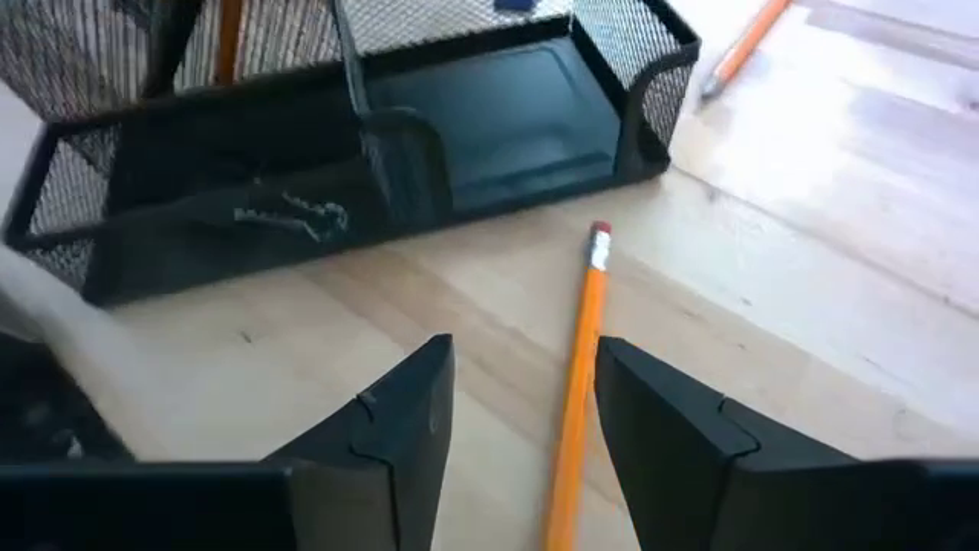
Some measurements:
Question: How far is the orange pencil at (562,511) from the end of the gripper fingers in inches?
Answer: 2 inches

